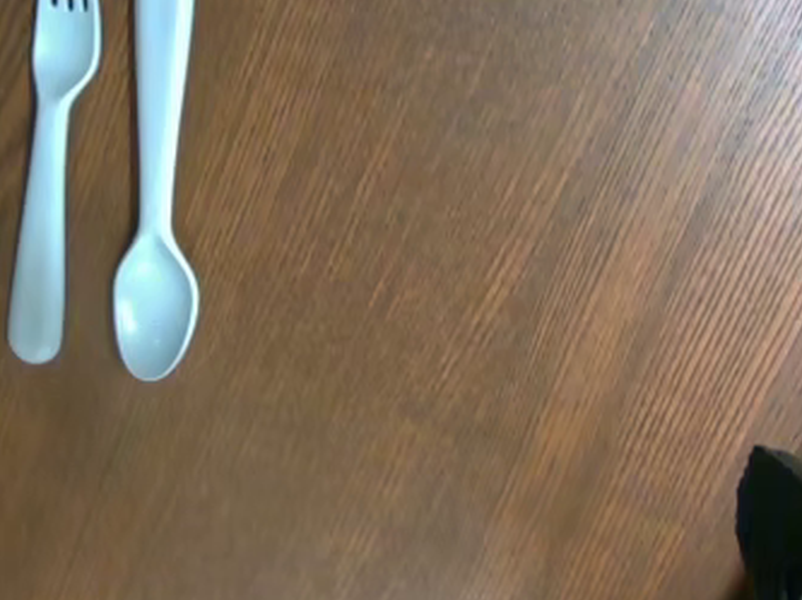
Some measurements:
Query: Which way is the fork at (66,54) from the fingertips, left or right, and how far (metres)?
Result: Left: 0.097 metres
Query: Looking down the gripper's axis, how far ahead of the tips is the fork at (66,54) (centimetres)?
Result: Roughly 21.5 centimetres
